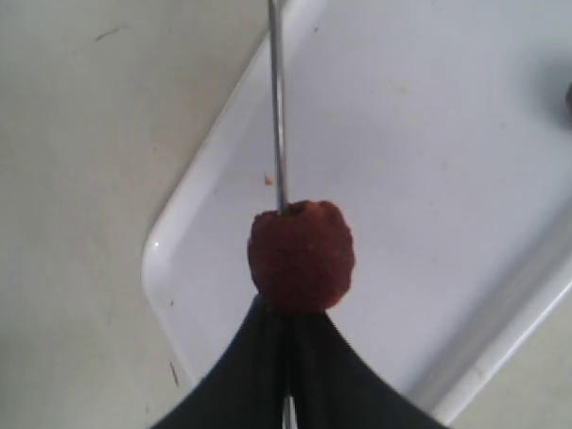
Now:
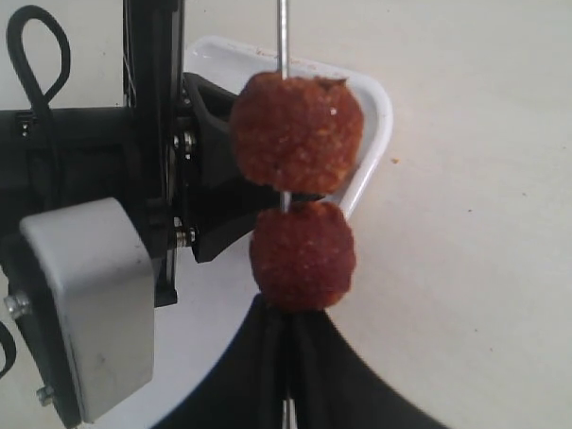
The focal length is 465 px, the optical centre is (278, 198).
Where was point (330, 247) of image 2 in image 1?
moved
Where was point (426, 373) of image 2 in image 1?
out of view
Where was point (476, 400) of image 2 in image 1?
out of view
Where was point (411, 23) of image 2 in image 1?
out of view
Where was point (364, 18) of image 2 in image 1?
out of view
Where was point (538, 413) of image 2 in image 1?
out of view
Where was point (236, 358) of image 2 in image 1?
on the gripper
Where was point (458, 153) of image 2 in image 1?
out of view
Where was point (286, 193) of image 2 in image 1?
moved
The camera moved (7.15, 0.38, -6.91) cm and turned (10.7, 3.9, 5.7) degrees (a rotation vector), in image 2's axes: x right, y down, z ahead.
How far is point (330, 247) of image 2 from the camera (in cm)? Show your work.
In image 1: it moved, so can't triangulate
Depth ~ 9.8 cm
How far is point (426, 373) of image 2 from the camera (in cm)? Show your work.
In image 1: out of view, so can't triangulate
Depth ~ 18.5 cm
